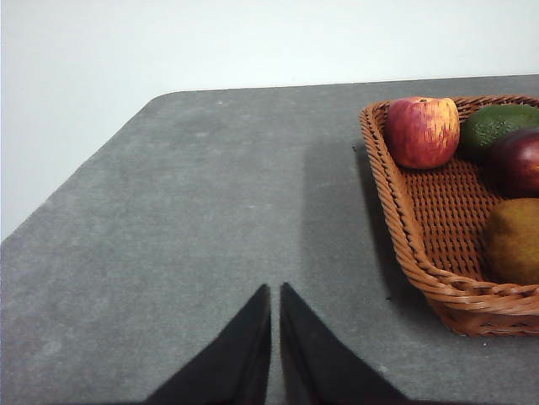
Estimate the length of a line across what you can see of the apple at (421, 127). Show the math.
Physical size ≈ 6.7 cm
Endpoints: (421, 97), (421, 168)
Apparent size = 168 - 97 = 71 px
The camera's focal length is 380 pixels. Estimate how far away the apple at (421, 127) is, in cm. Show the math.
Distance from the camera = focal length * physical size / apparent size = 380 * 6.7 / 71 = 35.9 cm
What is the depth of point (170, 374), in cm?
23.2
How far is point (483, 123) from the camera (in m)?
0.370
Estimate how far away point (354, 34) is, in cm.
65.0
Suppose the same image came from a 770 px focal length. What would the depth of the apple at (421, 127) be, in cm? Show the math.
Distance from the camera = focal length * physical size / apparent size = 770 * 6.7 / 71 = 72.7 cm
